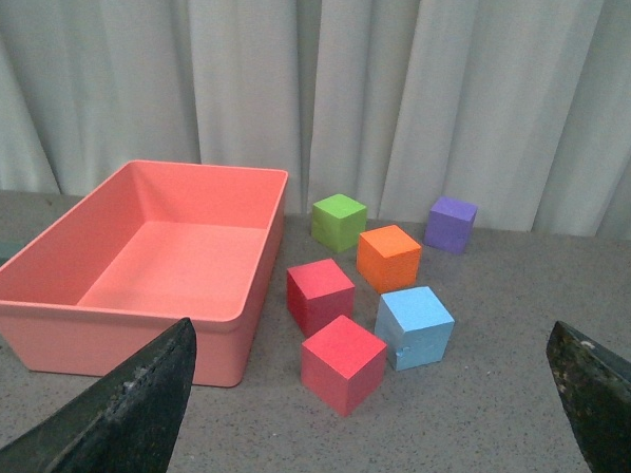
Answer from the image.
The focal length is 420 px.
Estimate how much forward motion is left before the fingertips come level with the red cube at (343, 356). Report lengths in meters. 0.210 m
